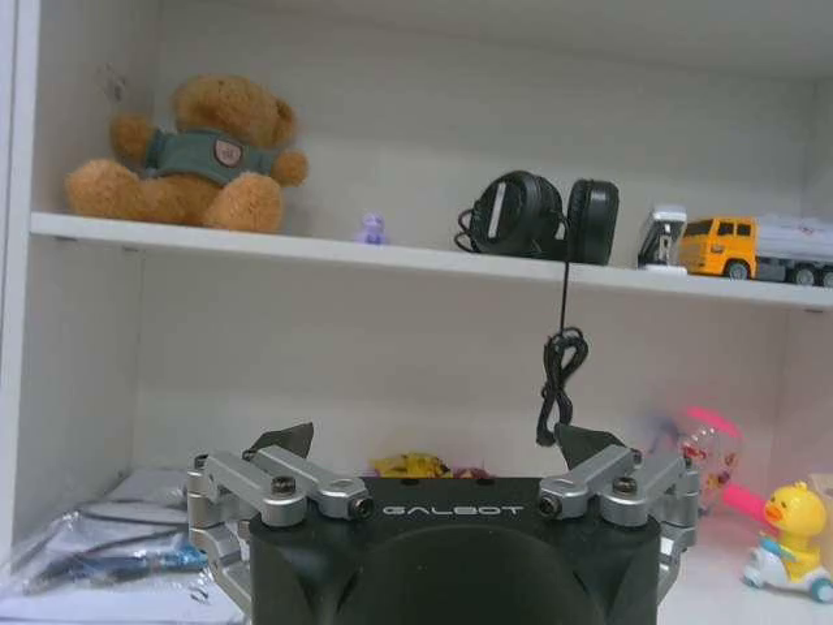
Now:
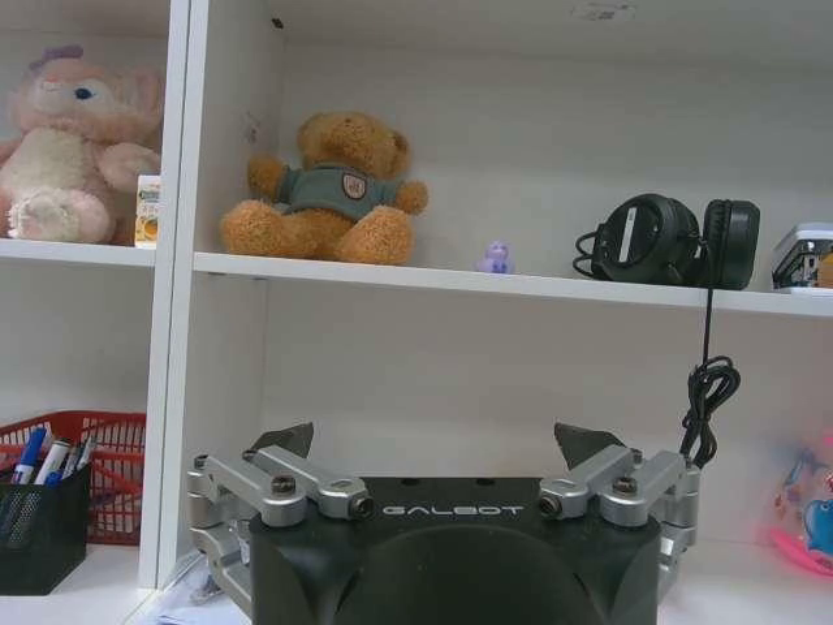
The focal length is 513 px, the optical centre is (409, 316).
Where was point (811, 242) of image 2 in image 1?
[667, 224]
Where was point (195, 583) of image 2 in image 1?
[31, 572]
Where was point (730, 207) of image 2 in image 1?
[591, 187]
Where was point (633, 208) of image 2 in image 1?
[502, 185]
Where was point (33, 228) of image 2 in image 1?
out of view
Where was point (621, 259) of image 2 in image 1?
[490, 234]
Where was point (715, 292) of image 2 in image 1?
[572, 266]
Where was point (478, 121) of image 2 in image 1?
[366, 95]
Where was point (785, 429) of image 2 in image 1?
[652, 402]
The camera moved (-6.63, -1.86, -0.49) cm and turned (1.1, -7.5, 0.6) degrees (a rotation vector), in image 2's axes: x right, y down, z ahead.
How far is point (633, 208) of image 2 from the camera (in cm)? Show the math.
Same point in image 1: (502, 185)
Lens distortion: small
Without the rotation = (502, 185) rotated by (-1.1, 7.5, -0.6) degrees = (571, 190)
Parallax in x = 571 - 633 = -62 px
Pixels from centre = 571 - 409 = 162 px
Depth = (focal length * move right - pixels from centre * move ahead) / parallax = (513 * (-6.63) - 162 * (-0.49)) / (-62) = (-3401.19 - (-79.38)) / (-62) = -3321.81 / (-62) = 53.6 cm
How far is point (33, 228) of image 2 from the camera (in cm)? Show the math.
Same point in image 1: out of view, so can't triangulate
Depth by eye: about 53.5 cm
